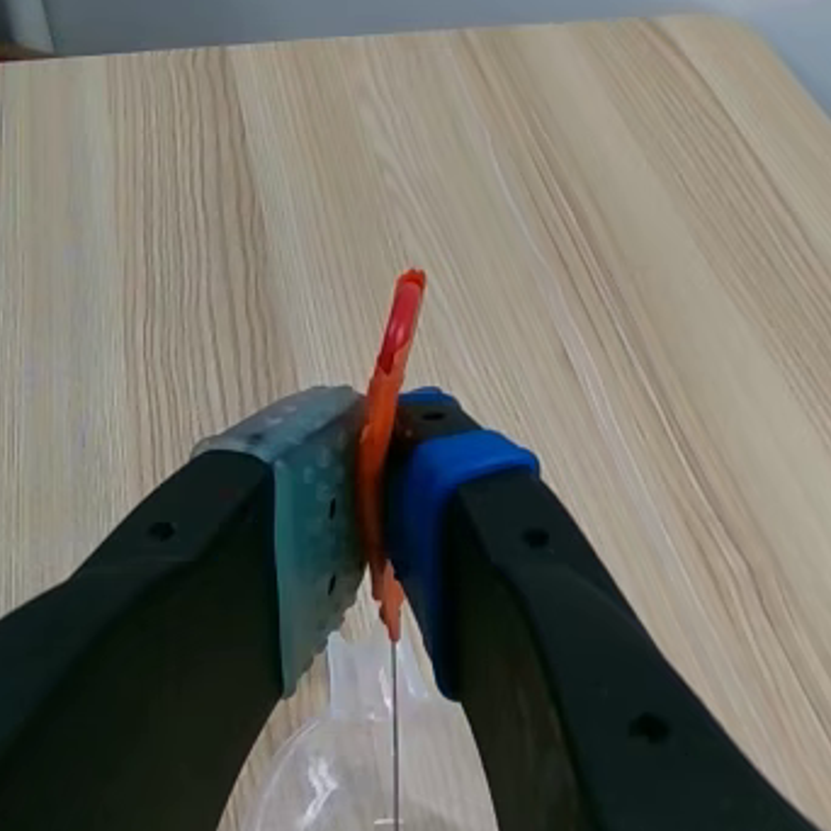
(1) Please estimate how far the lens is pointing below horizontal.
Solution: About 53 degrees.
